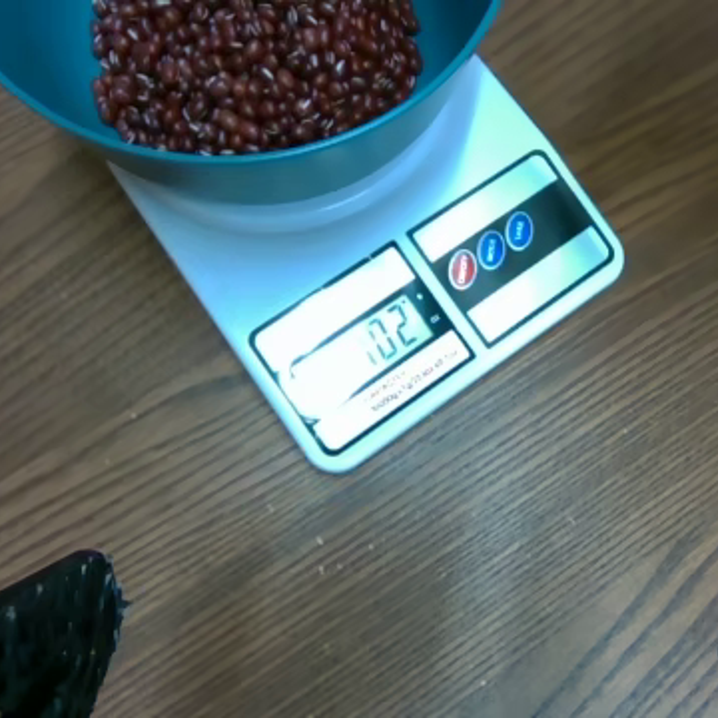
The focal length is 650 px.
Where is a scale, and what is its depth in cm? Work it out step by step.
Pixel: (381, 286)
Endpoints: (220, 327), (527, 116)
Size in the image = sqrt((527 - 220)^2 + (327 - 116)^2) = 373 px
Real size: about 15.1 cm
Distance = focal length * real size / size in the image = 650 * 15.1 / 373 = 26.3 cm
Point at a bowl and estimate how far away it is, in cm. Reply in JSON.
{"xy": [26, 36], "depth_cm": 20.3}
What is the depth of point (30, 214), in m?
0.266
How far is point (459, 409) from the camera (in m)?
0.262
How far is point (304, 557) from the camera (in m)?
0.245
